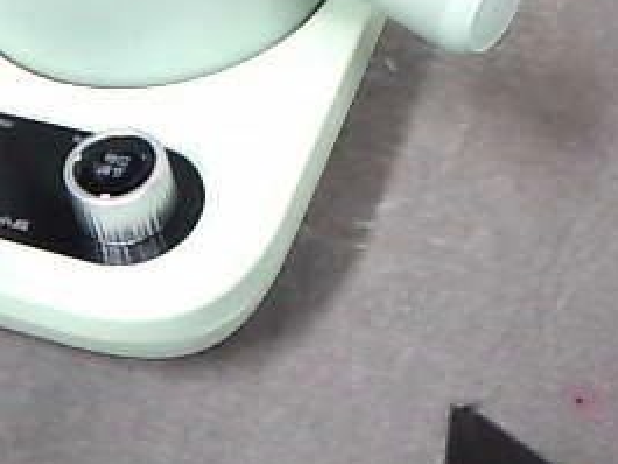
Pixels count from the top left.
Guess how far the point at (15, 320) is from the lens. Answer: 33.2 centimeters
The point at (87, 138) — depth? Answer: 32.8 centimeters
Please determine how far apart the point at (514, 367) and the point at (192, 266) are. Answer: 11.3 centimeters
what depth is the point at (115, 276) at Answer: 31.7 centimeters
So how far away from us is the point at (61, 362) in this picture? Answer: 36.4 centimeters
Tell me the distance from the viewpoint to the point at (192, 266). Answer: 31.9 centimeters
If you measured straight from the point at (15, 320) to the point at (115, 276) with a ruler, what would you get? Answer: 4.1 centimeters
